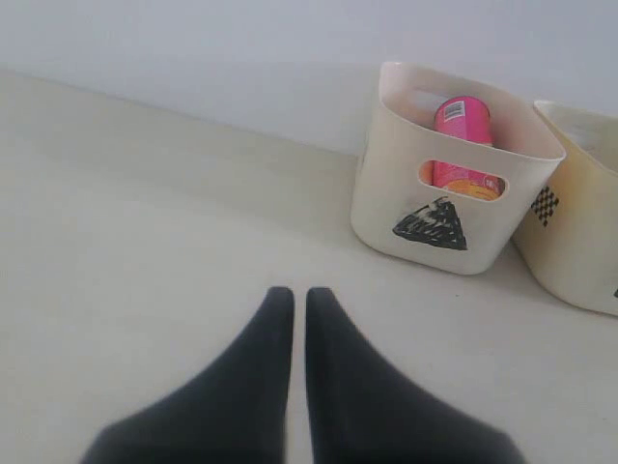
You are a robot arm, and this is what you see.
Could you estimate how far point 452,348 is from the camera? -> ~0.395 m.
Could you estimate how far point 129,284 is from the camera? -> ~0.372 m.
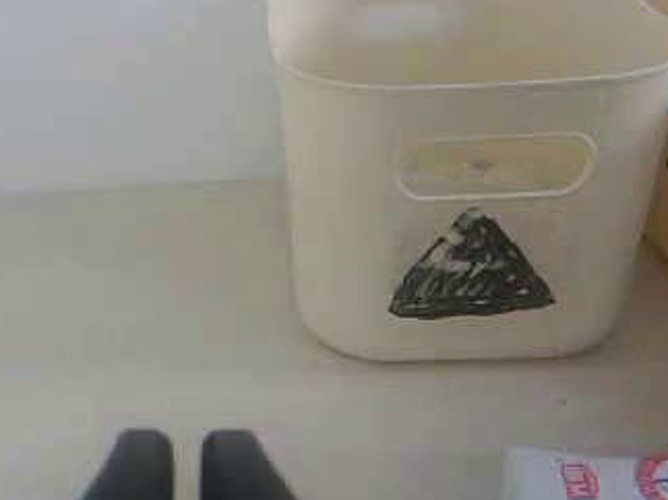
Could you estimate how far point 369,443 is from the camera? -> ~0.441 m.
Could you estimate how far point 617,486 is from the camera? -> ~0.342 m.
